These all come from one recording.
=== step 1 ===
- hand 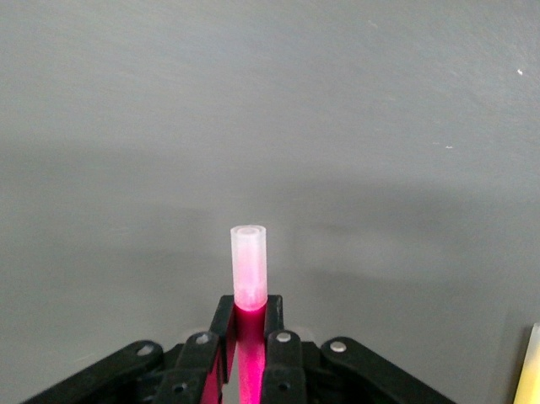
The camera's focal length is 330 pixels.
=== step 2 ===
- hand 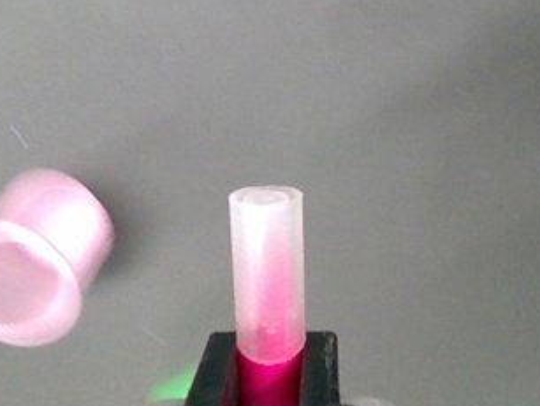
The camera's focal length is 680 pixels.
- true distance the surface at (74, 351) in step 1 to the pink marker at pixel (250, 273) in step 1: 0.210 m
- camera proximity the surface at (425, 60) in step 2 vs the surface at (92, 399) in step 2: The surface at (425, 60) in step 2
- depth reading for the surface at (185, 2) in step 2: 0.494 m
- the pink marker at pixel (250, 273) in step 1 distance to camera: 0.151 m
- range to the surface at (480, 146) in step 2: 0.525 m
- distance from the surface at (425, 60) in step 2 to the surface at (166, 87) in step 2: 0.197 m
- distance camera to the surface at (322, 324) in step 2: 0.602 m
